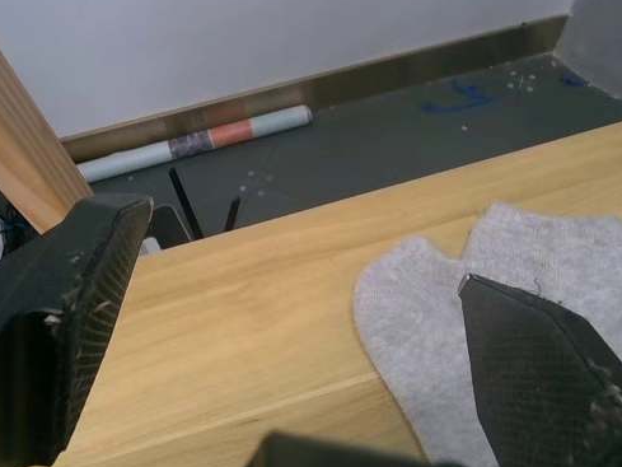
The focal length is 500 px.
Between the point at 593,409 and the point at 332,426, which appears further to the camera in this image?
the point at 332,426

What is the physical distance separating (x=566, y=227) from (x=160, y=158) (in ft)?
3.199

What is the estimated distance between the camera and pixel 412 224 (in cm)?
28.1

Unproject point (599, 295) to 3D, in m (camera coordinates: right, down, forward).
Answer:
(0.124, 0.027, 0.222)

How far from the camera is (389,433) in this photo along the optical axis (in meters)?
0.231

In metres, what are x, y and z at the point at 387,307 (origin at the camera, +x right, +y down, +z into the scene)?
(0.038, 0.037, 0.254)

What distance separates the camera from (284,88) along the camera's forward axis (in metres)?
1.100

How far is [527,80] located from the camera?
3.956 feet

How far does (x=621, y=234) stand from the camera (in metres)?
0.231

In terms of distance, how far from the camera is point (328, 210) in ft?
0.989

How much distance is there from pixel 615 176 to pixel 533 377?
0.219m

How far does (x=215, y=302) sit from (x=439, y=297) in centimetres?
12.4

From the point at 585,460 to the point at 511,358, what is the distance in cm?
2.0

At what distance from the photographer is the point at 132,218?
0.083 metres

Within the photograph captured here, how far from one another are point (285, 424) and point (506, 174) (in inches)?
6.91

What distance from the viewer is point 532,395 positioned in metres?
0.080

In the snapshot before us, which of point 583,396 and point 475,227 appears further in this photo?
point 475,227

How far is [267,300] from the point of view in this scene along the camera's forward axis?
0.279 meters

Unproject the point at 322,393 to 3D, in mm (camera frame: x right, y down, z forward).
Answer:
(5, 79, 248)

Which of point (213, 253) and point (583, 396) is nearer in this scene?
point (583, 396)

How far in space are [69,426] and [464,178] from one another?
0.255 meters
